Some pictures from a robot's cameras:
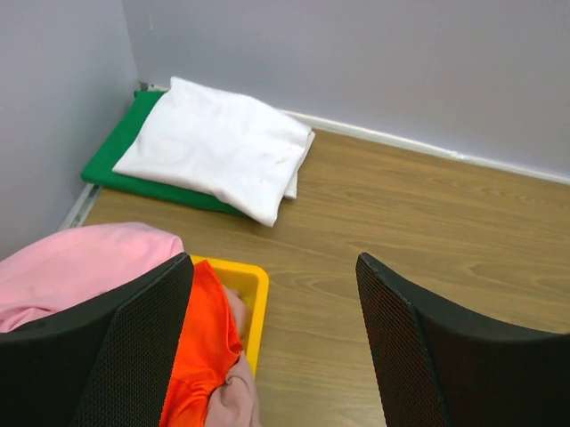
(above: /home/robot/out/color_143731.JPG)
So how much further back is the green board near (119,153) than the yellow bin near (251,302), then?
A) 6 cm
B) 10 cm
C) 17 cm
B)
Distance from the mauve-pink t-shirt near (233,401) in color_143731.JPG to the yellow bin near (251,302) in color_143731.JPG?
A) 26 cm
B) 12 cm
B)
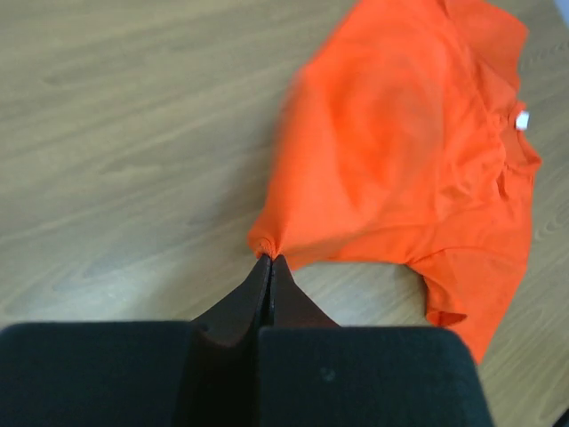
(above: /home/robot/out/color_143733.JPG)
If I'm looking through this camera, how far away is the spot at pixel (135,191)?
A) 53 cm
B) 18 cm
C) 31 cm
C)
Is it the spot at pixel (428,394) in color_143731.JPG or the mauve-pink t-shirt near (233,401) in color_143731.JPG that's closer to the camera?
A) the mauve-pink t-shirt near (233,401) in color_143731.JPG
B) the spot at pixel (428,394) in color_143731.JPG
B)
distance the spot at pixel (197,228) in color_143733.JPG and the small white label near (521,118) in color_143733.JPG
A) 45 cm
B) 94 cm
A)
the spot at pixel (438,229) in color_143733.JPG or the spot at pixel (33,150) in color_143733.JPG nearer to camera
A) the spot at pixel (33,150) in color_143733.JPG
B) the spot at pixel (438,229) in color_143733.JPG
A)
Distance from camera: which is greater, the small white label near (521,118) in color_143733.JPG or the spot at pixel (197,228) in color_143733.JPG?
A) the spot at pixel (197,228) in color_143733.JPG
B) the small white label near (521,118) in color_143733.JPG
B)
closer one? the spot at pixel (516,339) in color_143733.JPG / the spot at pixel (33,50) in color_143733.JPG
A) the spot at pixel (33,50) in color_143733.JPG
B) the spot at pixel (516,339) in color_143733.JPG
A)
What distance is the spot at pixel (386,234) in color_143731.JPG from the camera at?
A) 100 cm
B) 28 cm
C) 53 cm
C)
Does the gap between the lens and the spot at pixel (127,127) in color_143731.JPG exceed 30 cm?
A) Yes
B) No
A)
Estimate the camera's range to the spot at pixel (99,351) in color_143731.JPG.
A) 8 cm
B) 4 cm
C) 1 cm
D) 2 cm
A)
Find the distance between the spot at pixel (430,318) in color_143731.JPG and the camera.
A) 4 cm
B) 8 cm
B)
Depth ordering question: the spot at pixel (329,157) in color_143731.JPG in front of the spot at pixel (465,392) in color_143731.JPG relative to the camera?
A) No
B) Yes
A)
